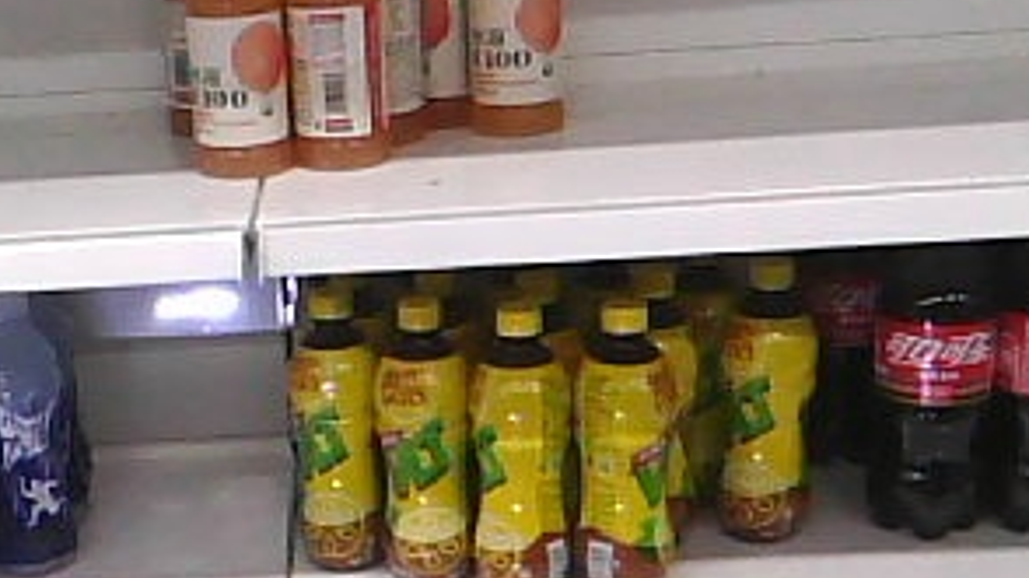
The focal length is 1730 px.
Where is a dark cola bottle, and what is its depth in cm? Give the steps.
Position in the image: (932, 327)
Endpoints: (875, 387), (987, 394)
Span in the image = √((987 - 875)² + (394 - 387)²) = 112 px
Actual span ≈ 7.3 cm
Distance = focal length · actual span / span in the image = 1730 · 7.3 / 112 = 112.8 cm
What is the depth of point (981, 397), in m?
1.183
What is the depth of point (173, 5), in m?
1.186
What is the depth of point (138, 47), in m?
1.325
